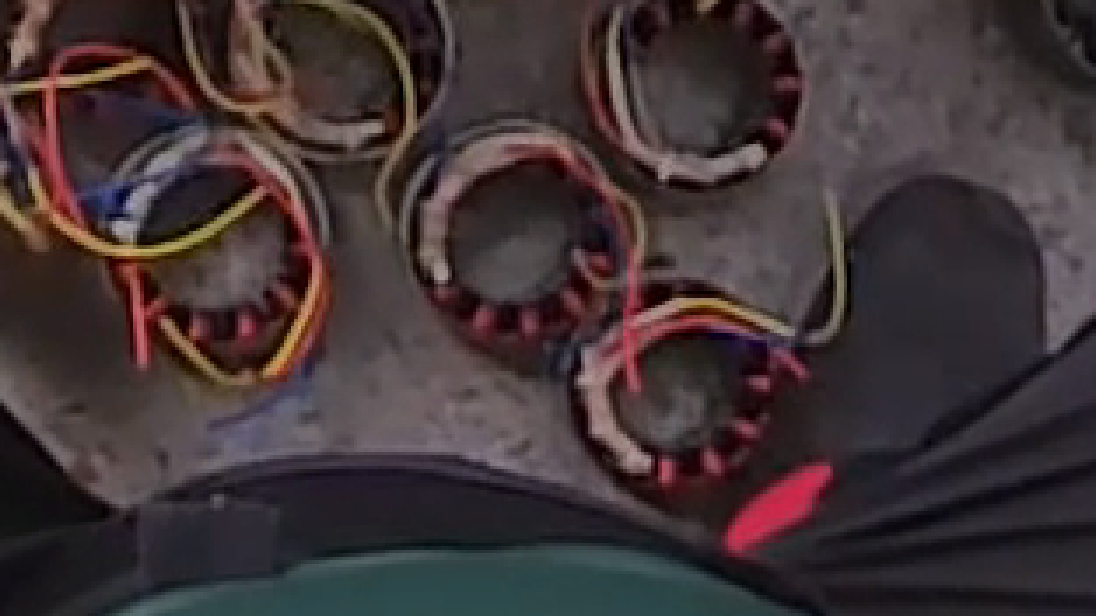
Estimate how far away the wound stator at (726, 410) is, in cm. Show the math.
Edges: (738, 300), (617, 484)
True size ≈ 8.9 cm
Size in pixels = √((738 - 617)² + (484 - 300)²) = 220 px
Focal length ≈ 2270 px
Depth = focal length × true size / size in pixels = 2270 × 8.9 / 220 = 91.8 cm
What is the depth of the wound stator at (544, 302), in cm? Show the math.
Edges: (444, 139), (602, 321)
True size ≈ 9.7 cm
Size in pixels = √((602 - 444)² + (321 - 139)²) = 241 px
Depth = focal length × true size / size in pixels = 2270 × 9.7 / 241 = 91.4 cm
